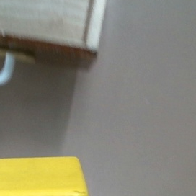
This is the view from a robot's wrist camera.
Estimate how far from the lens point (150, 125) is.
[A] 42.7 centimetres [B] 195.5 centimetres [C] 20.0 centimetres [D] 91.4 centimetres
A
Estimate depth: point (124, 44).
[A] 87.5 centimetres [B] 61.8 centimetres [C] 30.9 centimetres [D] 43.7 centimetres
D
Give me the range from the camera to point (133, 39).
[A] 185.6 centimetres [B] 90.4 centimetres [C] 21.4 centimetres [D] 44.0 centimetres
D
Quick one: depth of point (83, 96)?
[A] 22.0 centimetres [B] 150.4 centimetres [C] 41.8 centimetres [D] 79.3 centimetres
C
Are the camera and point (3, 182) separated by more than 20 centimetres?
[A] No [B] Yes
A
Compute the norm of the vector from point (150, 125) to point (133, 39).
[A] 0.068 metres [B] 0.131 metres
B
